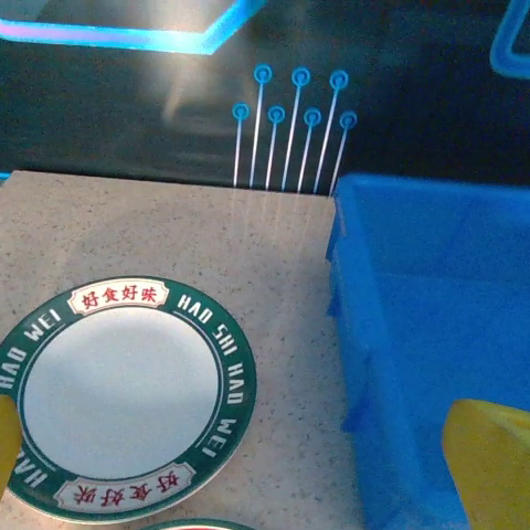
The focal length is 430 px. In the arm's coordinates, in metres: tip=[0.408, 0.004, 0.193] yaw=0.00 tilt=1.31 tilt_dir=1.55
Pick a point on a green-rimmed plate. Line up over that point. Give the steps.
Green-rimmed plate: pixel (124, 392)
Going straight down, the gripper lands: below the picture
Error right in the picture ≈ -0.061 m
Error up in the picture ≈ 0.114 m
Picture right, in the arm's axes = (cos(yaw), sin(yaw)) = (cos(0.00), sin(0.00)) = (1.000, 0.000)
Picture up, in the arm's axes = (-sin(yaw), cos(yaw)) = (0.000, 1.000)
Move = error right · picture right + error up · picture up = -0.061 · (1.000, 0.000) + 0.114 · (0.000, 1.000) = (-0.061, 0.114) m
Target = tip + move = (0.408, 0.004) + (-0.061, 0.114) = (0.347, 0.118) m
Distance to move = √((-0.061)² + 0.114²) = 0.129 m
Lined up before the move (within 0.02 m)? 0.129 ≥ 0.02, so no
